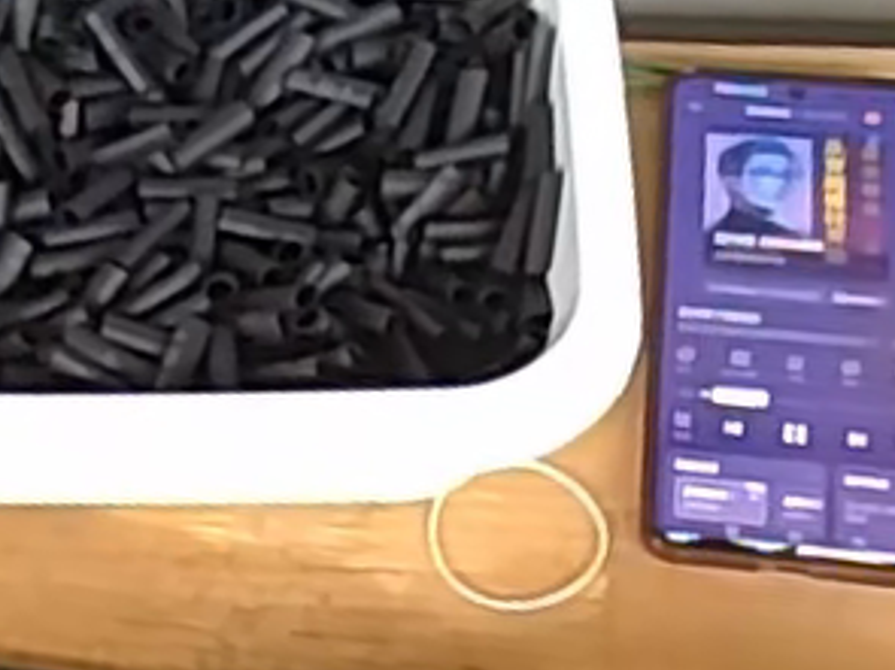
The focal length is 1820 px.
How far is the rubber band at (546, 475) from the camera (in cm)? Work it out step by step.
Opposite edges: (425, 539), (611, 539)
Real span ≈ 4.9 cm
Span in pixels = 611 − 425 = 186 px
Depth = focal length × real span ÷ span in pixels = 1820 × 4.9 ÷ 186 = 47.9 cm
